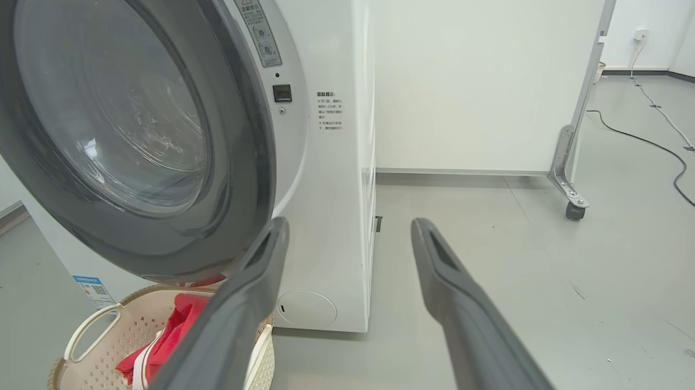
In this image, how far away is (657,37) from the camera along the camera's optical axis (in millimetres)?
2254

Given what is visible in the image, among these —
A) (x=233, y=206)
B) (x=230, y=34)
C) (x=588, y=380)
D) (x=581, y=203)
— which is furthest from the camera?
(x=581, y=203)

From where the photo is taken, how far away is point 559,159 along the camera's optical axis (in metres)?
0.901

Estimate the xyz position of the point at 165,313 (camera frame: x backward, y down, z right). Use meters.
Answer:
(-0.511, 0.200, -0.306)

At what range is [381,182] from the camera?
1052 mm

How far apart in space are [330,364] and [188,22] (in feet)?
1.669

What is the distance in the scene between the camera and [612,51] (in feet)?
7.675

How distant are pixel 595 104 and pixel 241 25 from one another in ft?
6.654

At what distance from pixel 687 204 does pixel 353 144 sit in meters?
1.100

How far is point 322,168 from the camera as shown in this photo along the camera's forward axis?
0.374m

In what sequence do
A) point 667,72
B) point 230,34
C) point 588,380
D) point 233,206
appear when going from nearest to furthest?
point 230,34, point 233,206, point 588,380, point 667,72

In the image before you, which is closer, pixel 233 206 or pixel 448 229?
pixel 233 206

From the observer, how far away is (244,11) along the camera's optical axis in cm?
30.8

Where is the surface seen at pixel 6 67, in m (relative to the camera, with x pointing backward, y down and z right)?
(-0.341, -0.154, -0.407)

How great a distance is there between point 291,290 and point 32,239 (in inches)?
35.64

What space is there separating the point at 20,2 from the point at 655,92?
9.085ft

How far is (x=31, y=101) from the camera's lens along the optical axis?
1.226 ft

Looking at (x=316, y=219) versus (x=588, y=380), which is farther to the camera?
(x=588, y=380)

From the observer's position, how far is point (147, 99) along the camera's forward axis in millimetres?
398

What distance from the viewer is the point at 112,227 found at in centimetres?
41.0

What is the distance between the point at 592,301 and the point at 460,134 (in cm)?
50.5

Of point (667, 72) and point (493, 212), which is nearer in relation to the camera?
point (493, 212)

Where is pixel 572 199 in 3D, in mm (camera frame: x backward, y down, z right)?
(-841, 13, 591)
